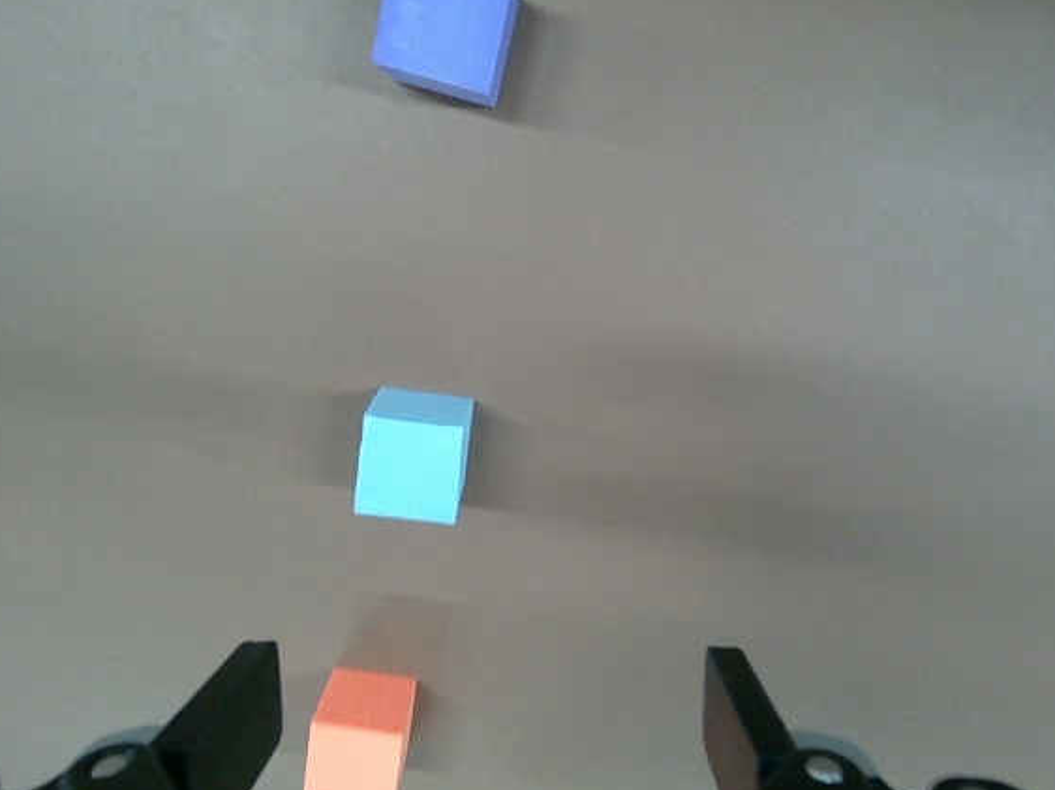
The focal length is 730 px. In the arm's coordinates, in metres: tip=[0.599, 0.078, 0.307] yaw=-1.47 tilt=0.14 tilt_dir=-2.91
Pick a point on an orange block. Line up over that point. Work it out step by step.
Orange block: at (363, 738)
Spot straight below the gripper: (515, 371)
Offset right in the image ≈ -0.105 m
Offset up in the image ≈ -0.232 m
Image right, in the arm's axes = (cos(yaw), sin(yaw)) = (cos(-1.47), sin(-1.47)) = (0.101, -0.995)
Image up, in the arm's axes = (-sin(yaw), cos(yaw)) = (0.995, 0.101)
Move = offset right × image right + offset up × image up = -0.105 × (0.101, -0.995) + (-0.232) × (0.995, 0.101) = (-0.241, 0.081) m
Target = tip + move = (0.599, 0.078) + (-0.241, 0.081) = (0.358, 0.159) m
Distance to move = √((-0.241)² + 0.081²) = 0.254 m
Lined up to begin with (within 0.02 m)? 0.254 ≥ 0.02, so no
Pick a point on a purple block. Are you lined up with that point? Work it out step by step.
Purple block: at (445, 21)
Spot straight below the gripper: (515, 371)
Offset right in the image ≈ -0.029 m
Offset up in the image ≈ 0.189 m
Image right, in the arm's axes = (cos(yaw), sin(yaw)) = (cos(-1.47), sin(-1.47)) = (0.101, -0.995)
Image up, in the arm's axes = (-sin(yaw), cos(yaw)) = (0.995, 0.101)
Move = offset right × image right + offset up × image up = -0.029 × (0.101, -0.995) + 0.189 × (0.995, 0.101) = (0.185, 0.048) m
Target = tip + move = (0.599, 0.078) + (0.185, 0.048) = (0.784, 0.126) m
Distance to move = √(0.185² + 0.048²) = 0.191 m
Lined up (within 0.02 m)? 0.191 ≥ 0.02, so no
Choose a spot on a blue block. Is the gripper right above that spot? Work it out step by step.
Blue block: at (412, 456)
Spot straight below the gripper: (515, 371)
Offset right in the image ≈ -0.059 m
Offset up in the image ≈ -0.035 m
Image right, in the arm's axes = (cos(yaw), sin(yaw)) = (cos(-1.47), sin(-1.47)) = (0.101, -0.995)
Image up, in the arm's axes = (-sin(yaw), cos(yaw)) = (0.995, 0.101)
Move = offset right × image right + offset up × image up = -0.059 × (0.101, -0.995) + (-0.035) × (0.995, 0.101) = (-0.041, 0.055) m
Target = tip + move = (0.599, 0.078) + (-0.041, 0.055) = (0.558, 0.133) m
Distance to move = √((-0.041)² + 0.055²) = 0.069 m
Lined up (within 0.02 m)? 0.069 ≥ 0.02, so no
